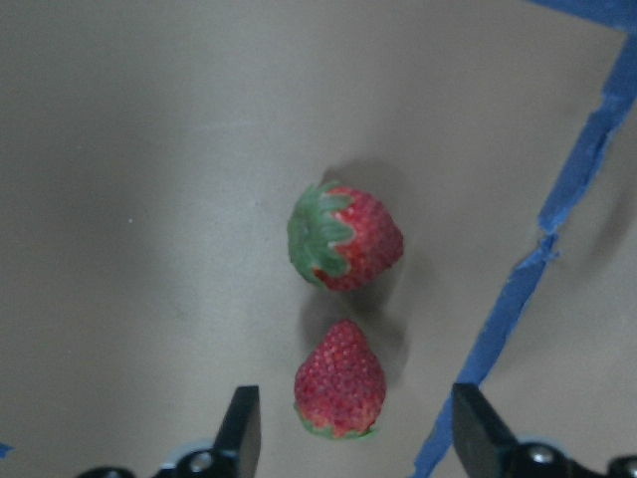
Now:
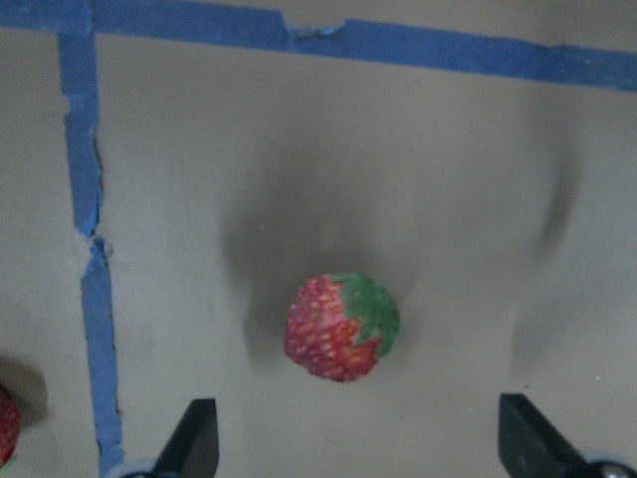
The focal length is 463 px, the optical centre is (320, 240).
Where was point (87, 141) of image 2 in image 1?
[598, 141]
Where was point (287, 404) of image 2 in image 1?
out of view
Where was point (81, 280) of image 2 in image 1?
[513, 270]
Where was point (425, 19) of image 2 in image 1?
out of view
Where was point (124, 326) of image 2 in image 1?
[529, 322]
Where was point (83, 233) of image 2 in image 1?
[543, 226]
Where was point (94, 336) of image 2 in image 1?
[493, 325]
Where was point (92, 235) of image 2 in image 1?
[553, 230]
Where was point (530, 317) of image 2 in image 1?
out of view
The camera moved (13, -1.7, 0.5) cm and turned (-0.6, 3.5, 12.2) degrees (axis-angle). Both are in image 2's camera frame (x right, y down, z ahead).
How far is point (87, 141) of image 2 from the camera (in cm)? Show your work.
Match in image 1: (598, 141)
Lens distortion: small
Corrected for the turn = (598, 141) rotated by (0.6, -3.5, -12.2) degrees = (535, 87)
Shift in x = 535 - 87 = 448 px
Pixels from centre = 535 - 320 = 215 px
Depth = (focal length * move right - pixels from centre * move ahead) / shift = (463 * 13 - 215 * 0.5) / 448 = (6019 - 107.5) / 448 = 5911.5 / 448 = 13.2 cm
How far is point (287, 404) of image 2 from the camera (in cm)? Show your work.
Match in image 1: out of view, so can't triangulate
Estimated depth: about 16.9 cm
